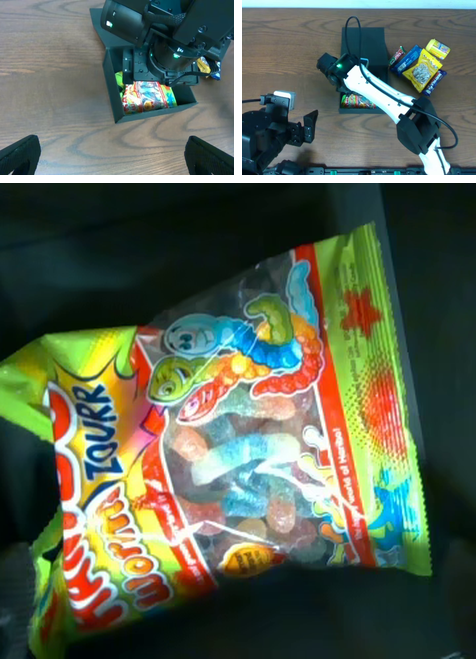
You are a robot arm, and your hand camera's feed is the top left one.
<question>Depth to the spot at pixel 86,108, please. In cm, please.</question>
<answer>Approx. 40.8 cm.</answer>
<question>How far off is the spot at pixel 43,110 from whoever took this picture in cm?</question>
<answer>Approx. 38.3 cm.</answer>
<question>How much distance separates the camera from the bag at 146,96 in cm?</question>
<answer>Approx. 40.3 cm.</answer>
